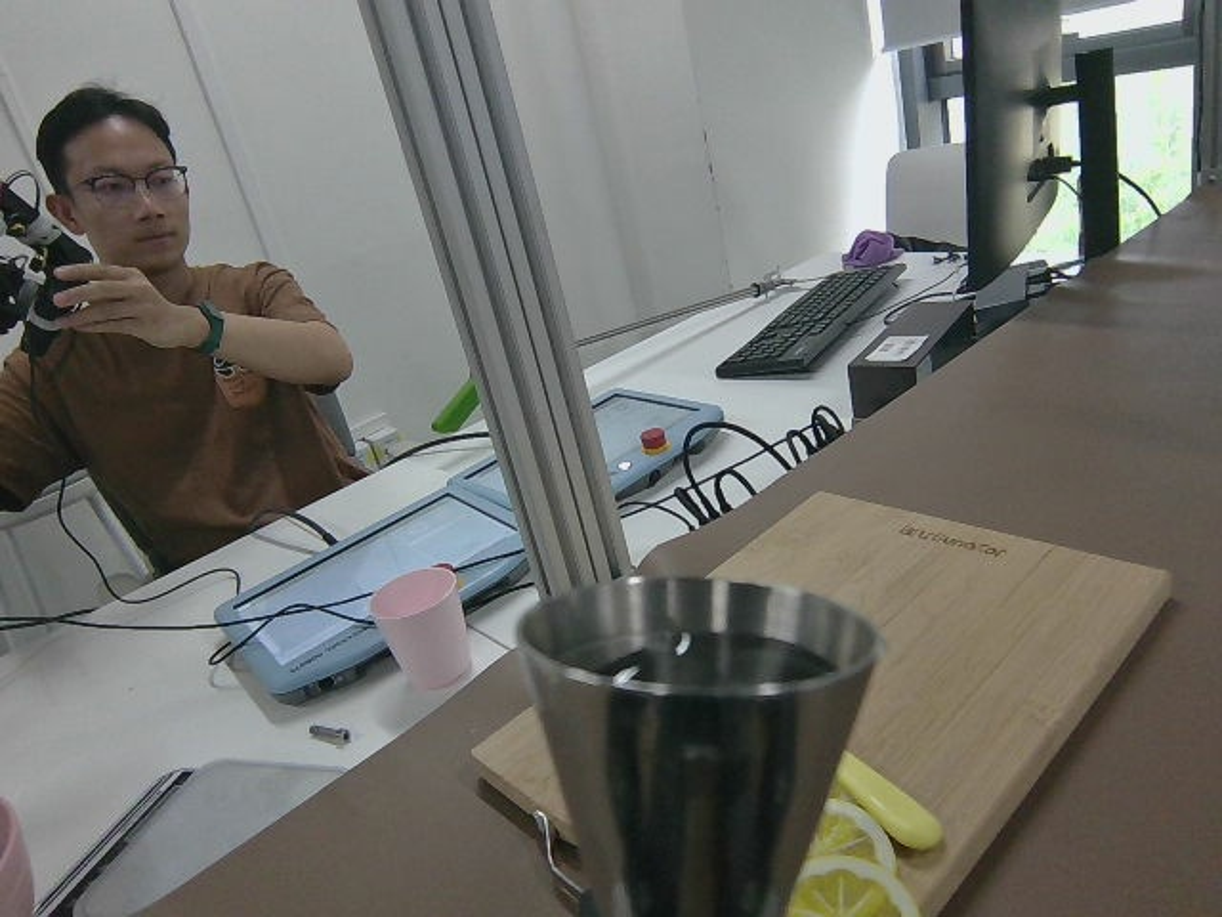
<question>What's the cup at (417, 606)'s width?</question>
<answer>2.6 inches</answer>
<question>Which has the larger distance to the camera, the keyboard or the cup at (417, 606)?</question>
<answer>the keyboard</answer>
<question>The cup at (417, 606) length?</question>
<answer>4.0 inches</answer>
